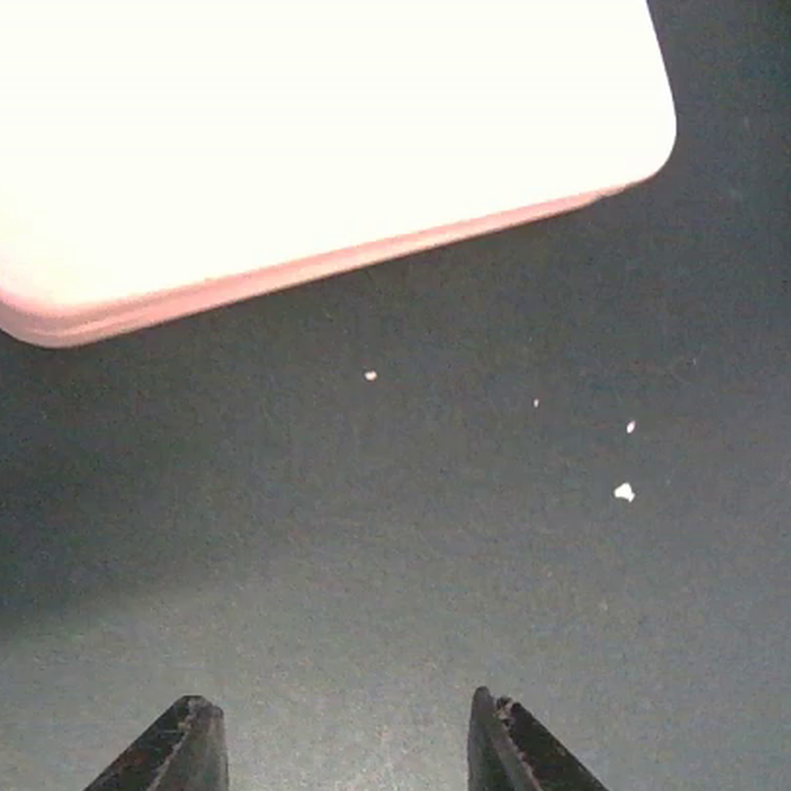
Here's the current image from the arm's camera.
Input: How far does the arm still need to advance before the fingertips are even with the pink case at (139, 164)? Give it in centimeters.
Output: approximately 6.5 cm
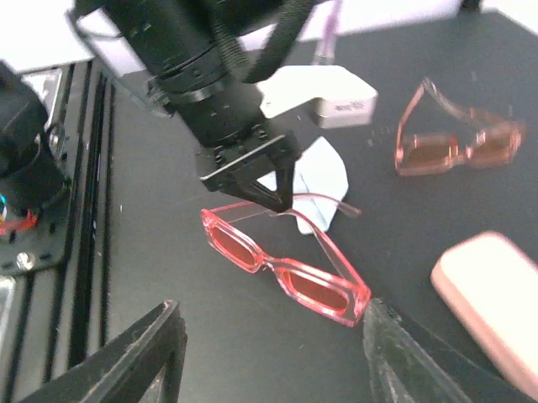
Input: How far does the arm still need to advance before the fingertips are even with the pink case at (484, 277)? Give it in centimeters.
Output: approximately 14.4 cm
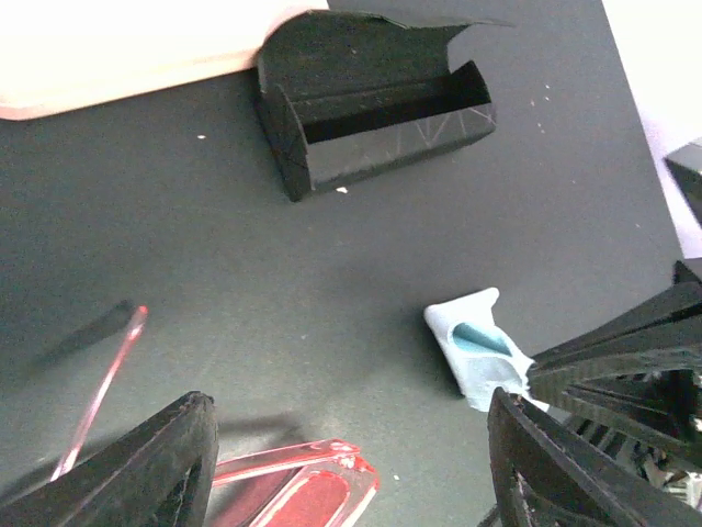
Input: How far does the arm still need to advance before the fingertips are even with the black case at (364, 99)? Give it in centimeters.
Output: approximately 20.9 cm
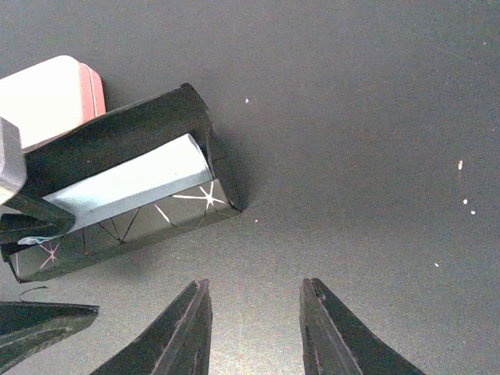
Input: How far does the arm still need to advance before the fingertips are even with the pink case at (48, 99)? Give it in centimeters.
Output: approximately 15.0 cm
